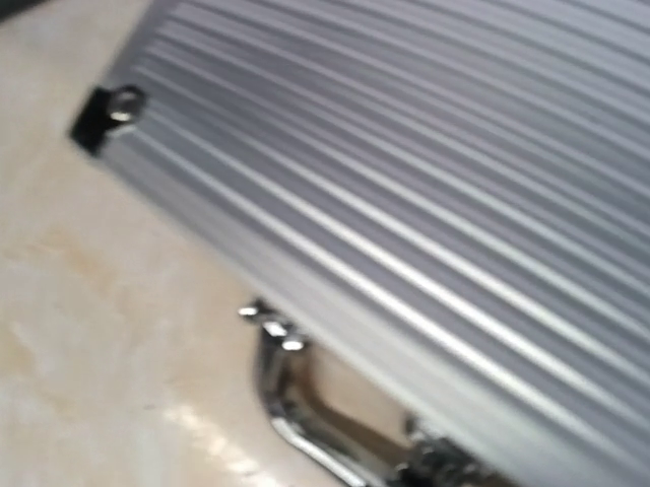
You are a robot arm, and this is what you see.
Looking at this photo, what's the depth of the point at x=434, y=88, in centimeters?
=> Roughly 7.7 cm.
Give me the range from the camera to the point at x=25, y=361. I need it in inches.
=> Roughly 7.6 in from the viewpoint.
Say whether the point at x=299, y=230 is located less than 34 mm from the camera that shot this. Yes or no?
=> no
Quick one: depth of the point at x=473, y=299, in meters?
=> It's 0.069 m away.
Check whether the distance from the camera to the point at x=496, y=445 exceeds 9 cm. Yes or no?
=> no
